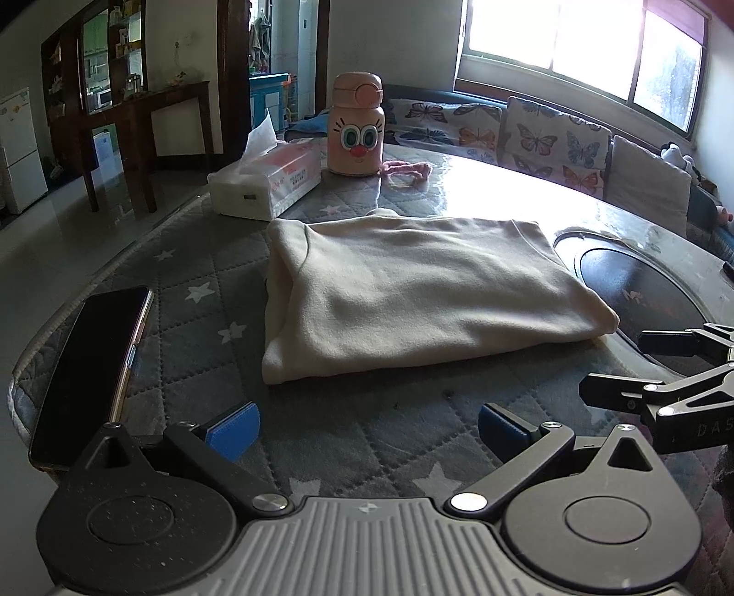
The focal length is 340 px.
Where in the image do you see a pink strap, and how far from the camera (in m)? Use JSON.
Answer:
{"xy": [406, 168], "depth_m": 0.446}

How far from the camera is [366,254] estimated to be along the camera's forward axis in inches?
10.57

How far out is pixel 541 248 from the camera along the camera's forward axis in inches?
11.64

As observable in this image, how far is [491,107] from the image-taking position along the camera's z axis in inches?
56.16

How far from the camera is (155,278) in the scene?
0.266 meters

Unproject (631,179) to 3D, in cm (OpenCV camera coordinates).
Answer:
(142.3, -78.2, 132.4)

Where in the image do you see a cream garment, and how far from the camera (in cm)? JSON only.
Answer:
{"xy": [413, 293], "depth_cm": 23.4}

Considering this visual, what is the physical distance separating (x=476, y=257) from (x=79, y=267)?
2.154 meters

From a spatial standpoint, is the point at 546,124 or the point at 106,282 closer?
the point at 106,282

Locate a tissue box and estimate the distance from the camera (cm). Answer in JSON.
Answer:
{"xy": [267, 180], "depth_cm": 30.8}

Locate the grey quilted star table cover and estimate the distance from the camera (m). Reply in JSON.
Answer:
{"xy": [191, 293], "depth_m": 0.254}

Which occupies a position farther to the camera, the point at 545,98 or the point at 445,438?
the point at 545,98

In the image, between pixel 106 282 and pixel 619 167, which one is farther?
pixel 619 167

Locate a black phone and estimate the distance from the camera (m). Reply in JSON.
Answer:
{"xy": [91, 362], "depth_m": 0.181}

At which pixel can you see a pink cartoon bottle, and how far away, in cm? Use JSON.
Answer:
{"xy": [356, 127], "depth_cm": 39.7}

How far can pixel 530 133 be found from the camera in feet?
4.626

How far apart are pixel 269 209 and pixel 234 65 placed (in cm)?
242.4

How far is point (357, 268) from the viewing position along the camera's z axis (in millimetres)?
250

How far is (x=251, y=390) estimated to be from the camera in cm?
19.4

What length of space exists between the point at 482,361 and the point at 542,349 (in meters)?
0.055

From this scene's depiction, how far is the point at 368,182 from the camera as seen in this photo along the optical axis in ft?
1.436

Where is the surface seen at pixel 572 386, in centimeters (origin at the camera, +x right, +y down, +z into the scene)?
(14.2, 4.5, 20.7)

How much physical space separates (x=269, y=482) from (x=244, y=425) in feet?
0.188
